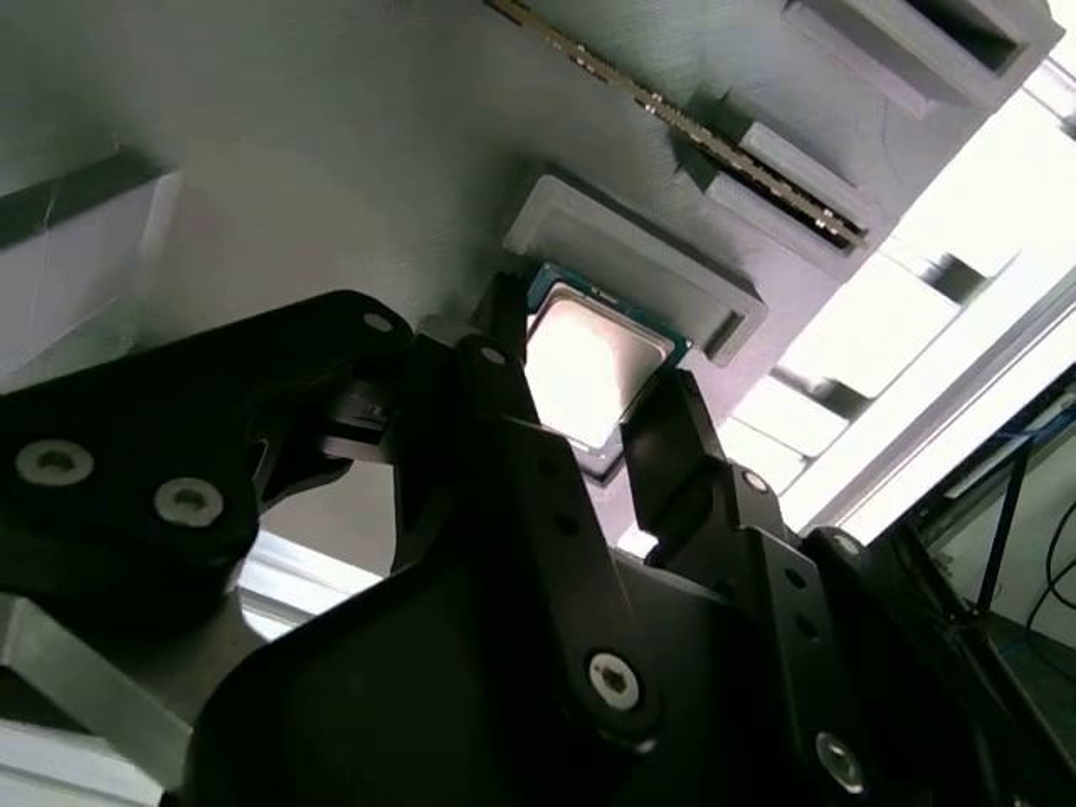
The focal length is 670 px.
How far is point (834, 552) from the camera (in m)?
0.11
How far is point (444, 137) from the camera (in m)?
0.14
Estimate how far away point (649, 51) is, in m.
0.13
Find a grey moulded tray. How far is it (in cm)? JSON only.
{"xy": [574, 227], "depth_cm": 13.8}
